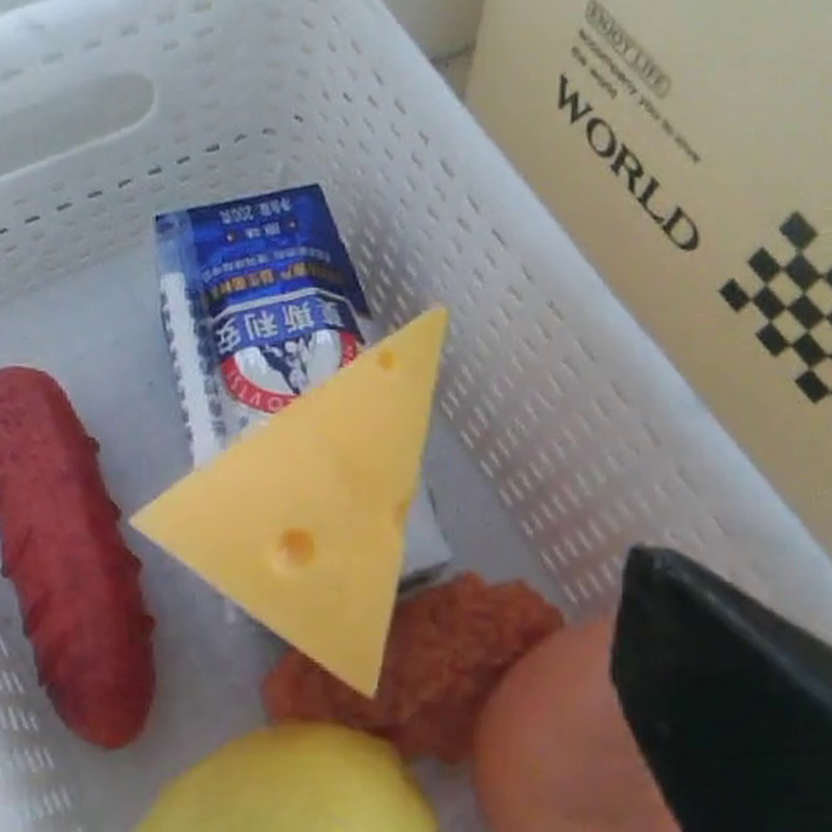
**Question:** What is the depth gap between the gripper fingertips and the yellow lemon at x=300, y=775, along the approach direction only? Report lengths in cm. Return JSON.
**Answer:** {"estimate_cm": 1.6}

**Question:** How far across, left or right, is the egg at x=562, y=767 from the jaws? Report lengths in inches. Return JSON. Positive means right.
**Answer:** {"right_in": 1.9}

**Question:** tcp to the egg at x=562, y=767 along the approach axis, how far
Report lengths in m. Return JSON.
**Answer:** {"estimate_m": 0.023}

